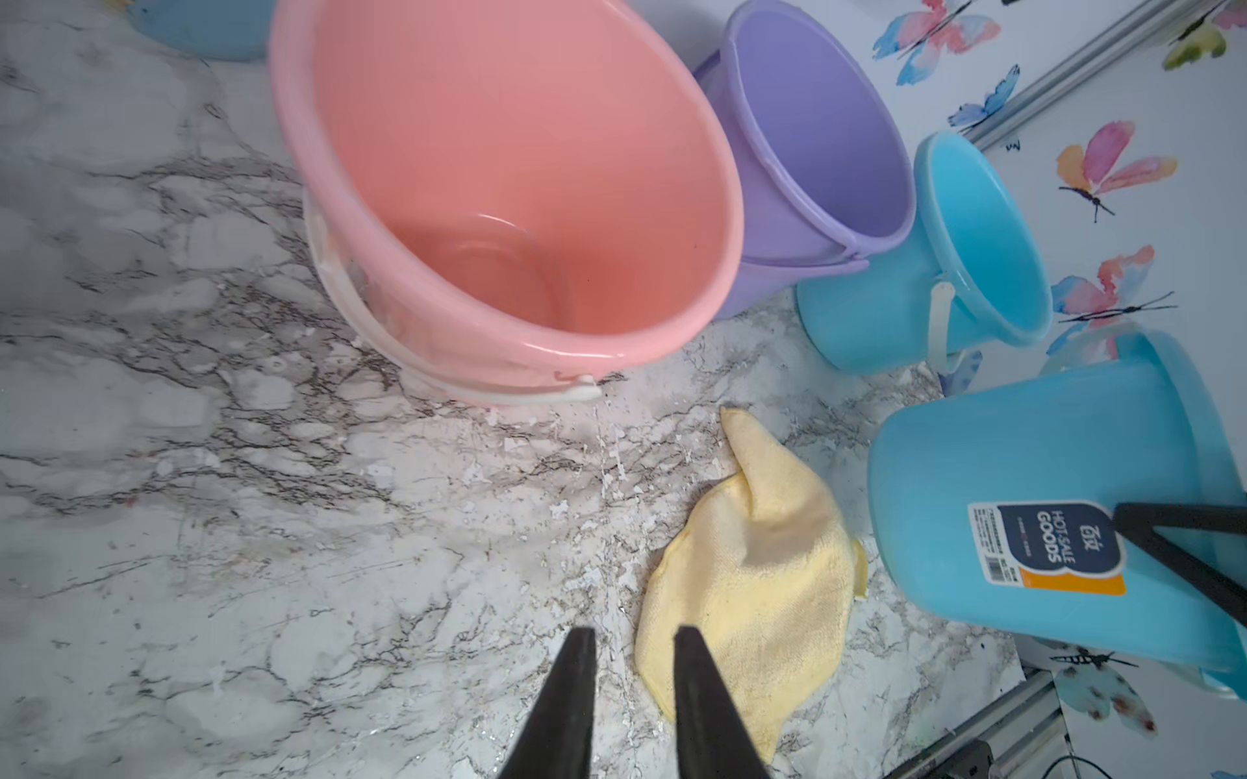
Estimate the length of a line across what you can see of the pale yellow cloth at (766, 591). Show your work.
Actual span ≈ 14.9 cm
Edges: (666, 548), (846, 626)
Span in the image = √((846 − 666)² + (626 − 548)²) = 196 px
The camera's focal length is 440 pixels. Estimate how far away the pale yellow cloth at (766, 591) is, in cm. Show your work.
Distance = focal length × actual span / span in the image = 440 × 14.9 / 196 = 33.4 cm
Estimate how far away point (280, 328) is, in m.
0.287
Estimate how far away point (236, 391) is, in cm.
26.8
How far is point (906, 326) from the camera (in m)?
0.445
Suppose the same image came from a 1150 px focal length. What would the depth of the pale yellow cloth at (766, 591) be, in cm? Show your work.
Distance = focal length × actual span / span in the image = 1150 × 14.9 / 196 = 87.4 cm
